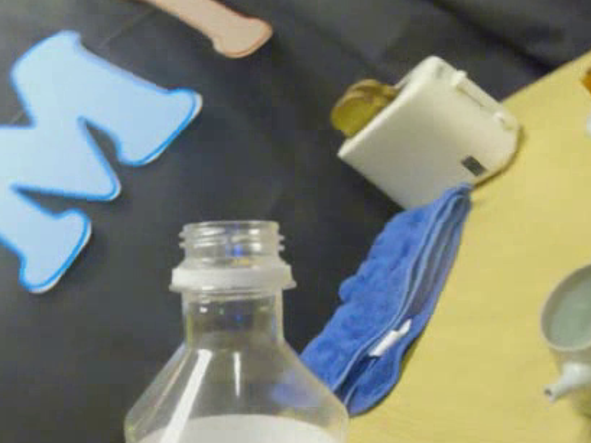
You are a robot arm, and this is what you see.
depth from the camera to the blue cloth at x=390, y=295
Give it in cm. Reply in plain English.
Its depth is about 52.4 cm.
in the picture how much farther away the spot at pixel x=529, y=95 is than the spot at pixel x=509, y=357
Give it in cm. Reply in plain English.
36.5 cm, approximately.
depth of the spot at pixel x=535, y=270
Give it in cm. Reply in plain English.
37.5 cm.
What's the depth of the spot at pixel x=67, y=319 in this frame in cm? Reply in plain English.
Depth: 50.9 cm.
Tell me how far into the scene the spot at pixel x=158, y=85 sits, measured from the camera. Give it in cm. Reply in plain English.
It's about 67.7 cm away.
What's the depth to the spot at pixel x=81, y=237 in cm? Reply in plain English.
The spot at pixel x=81, y=237 sits about 55.1 cm away.
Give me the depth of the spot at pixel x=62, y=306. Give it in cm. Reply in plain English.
Depth: 51.3 cm.
